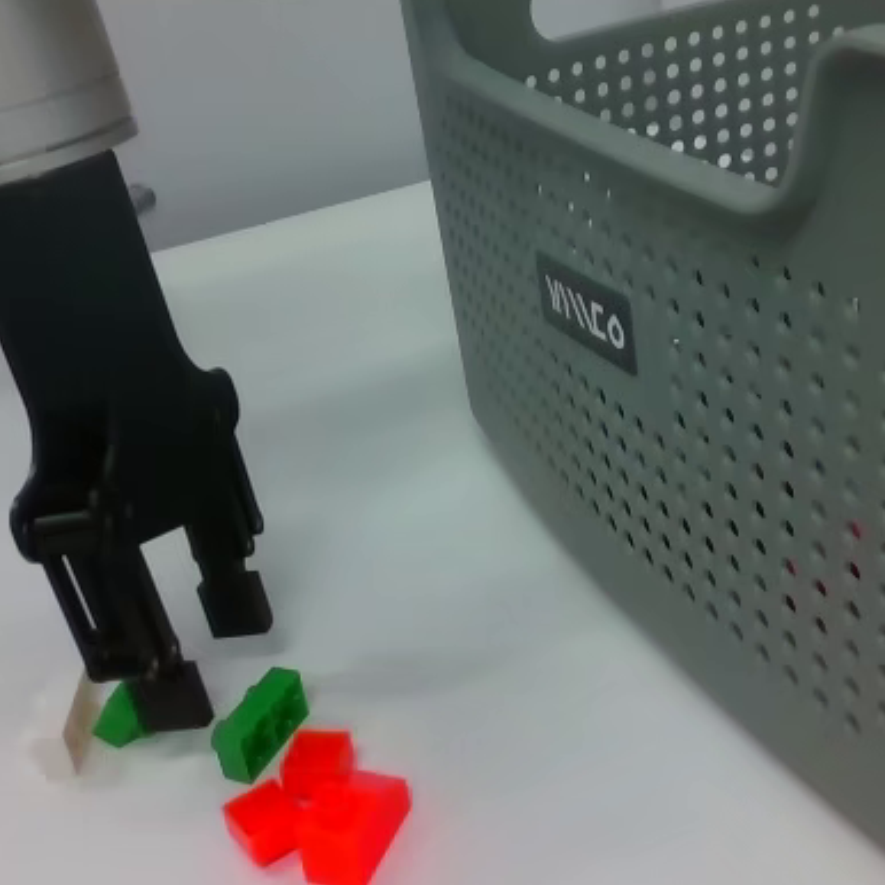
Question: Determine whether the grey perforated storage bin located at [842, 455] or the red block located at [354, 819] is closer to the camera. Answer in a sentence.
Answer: The nearer to the camera, of the grey perforated storage bin located at [842, 455] and the red block located at [354, 819], is the grey perforated storage bin.

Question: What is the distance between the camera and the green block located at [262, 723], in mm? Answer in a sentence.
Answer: The camera sees the green block located at [262, 723] at a depth of 390 mm.

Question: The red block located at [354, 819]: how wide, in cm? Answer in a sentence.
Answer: Edge to edge, the red block located at [354, 819] spans 2.2 cm.

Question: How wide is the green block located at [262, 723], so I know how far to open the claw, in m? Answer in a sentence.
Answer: From the image, the width of the green block located at [262, 723] is estimated at 0.017 m.

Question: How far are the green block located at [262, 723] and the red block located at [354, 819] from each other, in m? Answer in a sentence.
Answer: The vector from the green block located at [262, 723] to the red block located at [354, 819] has a length of 0.051 m.

